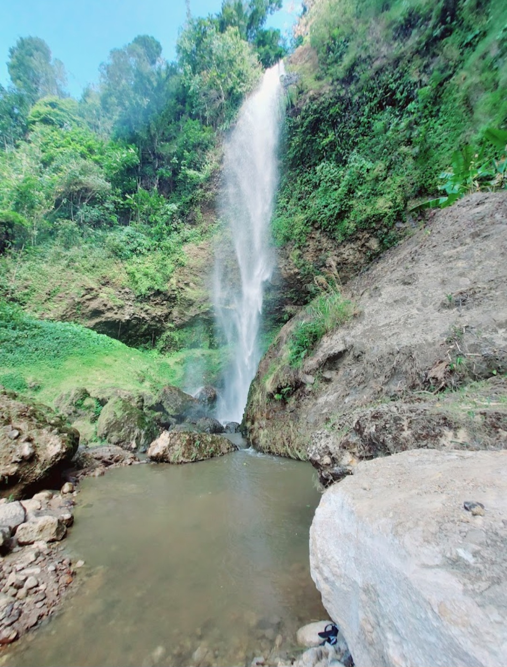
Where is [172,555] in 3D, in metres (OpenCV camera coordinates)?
(-0.75, 2.07, 2.90)

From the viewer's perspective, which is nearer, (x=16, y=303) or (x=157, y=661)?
(x=157, y=661)

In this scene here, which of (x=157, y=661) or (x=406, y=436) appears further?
(x=406, y=436)

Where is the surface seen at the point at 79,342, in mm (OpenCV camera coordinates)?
(-5910, 318, 10578)

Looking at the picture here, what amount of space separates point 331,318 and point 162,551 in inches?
206

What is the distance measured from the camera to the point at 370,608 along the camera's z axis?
130cm

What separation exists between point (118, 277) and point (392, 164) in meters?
11.0

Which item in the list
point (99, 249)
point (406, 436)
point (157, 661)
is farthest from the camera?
point (99, 249)

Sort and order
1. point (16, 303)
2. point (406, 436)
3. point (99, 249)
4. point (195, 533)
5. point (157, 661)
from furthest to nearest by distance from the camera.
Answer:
point (99, 249), point (16, 303), point (195, 533), point (406, 436), point (157, 661)

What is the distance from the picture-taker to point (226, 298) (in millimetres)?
13039

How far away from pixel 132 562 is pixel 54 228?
1548cm

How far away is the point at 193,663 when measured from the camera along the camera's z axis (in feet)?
6.13

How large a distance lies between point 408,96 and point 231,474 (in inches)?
482

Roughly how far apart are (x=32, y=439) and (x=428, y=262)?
7.90m

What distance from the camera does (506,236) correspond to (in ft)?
18.4

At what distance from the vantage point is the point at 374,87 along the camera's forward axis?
10742mm

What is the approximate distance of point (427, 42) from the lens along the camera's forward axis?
32.3ft

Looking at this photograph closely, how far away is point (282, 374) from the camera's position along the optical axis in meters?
6.94

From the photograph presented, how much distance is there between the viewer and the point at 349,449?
124 inches

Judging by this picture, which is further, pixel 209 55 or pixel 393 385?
pixel 209 55

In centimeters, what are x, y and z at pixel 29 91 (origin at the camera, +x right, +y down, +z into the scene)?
(-1982, -2141, 2759)

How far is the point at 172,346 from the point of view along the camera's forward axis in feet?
43.9

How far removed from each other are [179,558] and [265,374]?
5.34 meters
